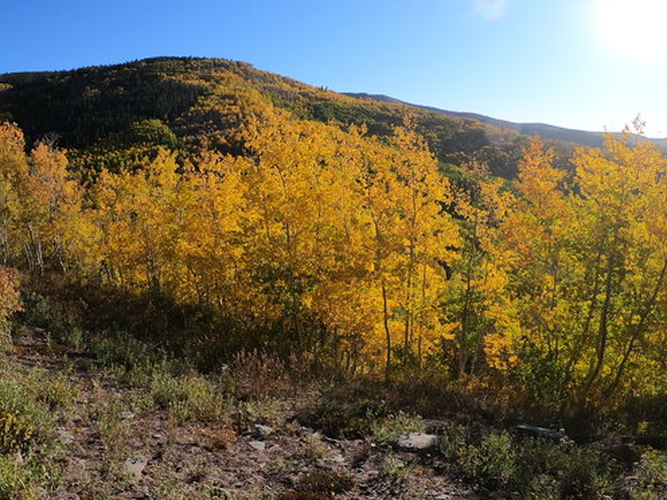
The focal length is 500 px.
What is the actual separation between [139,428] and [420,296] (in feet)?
38.7

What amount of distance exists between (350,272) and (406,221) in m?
2.35

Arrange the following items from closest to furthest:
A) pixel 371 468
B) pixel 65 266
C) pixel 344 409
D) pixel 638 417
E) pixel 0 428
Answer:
pixel 0 428 → pixel 371 468 → pixel 344 409 → pixel 638 417 → pixel 65 266

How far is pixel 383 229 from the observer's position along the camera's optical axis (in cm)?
1538

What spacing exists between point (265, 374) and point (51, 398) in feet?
13.7

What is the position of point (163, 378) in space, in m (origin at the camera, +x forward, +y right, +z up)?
(9.95, -3.22, -2.47)

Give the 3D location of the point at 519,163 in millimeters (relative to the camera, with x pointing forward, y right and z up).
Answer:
(18673, 7281, 3366)

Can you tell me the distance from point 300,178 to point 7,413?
33.3 ft

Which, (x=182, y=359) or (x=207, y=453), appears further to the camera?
(x=182, y=359)

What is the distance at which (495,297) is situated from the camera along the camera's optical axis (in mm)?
18694

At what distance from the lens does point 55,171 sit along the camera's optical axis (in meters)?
37.6

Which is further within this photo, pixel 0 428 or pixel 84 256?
pixel 84 256

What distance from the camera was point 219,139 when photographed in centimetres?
1861

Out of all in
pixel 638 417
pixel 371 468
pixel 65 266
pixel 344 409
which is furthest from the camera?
pixel 65 266

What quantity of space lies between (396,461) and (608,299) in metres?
9.66

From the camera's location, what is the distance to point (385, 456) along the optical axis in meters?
8.36

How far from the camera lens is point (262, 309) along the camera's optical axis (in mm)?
17624

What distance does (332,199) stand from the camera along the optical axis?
1554 cm

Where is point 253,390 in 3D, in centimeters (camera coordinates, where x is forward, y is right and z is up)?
(1036, -158, -286)

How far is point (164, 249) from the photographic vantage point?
21796 millimetres

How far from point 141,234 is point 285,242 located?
10.4 meters

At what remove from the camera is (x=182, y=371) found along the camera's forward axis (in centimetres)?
1106

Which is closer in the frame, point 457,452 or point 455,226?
point 457,452
